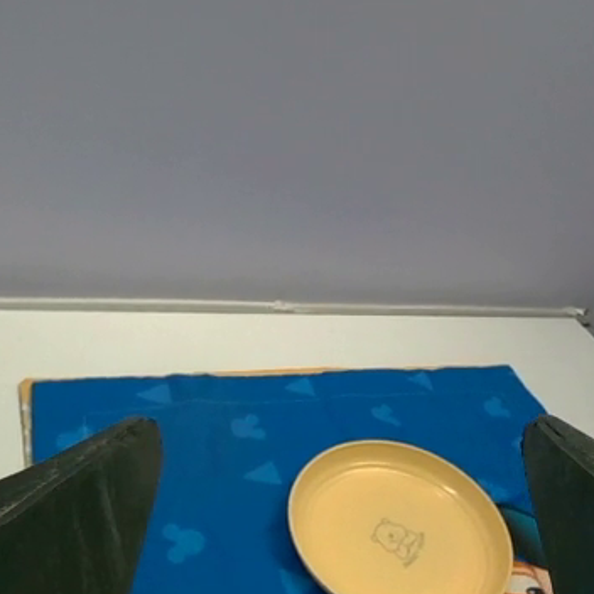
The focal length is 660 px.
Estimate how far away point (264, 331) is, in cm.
77.8
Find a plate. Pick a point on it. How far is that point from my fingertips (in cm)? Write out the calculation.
Where the fingertips would meet: pixel (341, 424), depth ≈ 14.9 cm
Plate: pixel (402, 537), depth ≈ 57.9 cm
Forward = object depth - fingertip depth = 57.9 - 14.9 = 43.0 cm
Right of the fingertips ≈ 3.6 cm
Down from the fingertips ≈ 14.6 cm
Straight-line distance = sqrt(forward^2 + right^2 + down^2) = sqrt(43.0^2 + 3.6^2 + 14.6^2) = 45.6 cm
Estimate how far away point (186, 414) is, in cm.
62.7
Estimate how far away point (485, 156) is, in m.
0.83
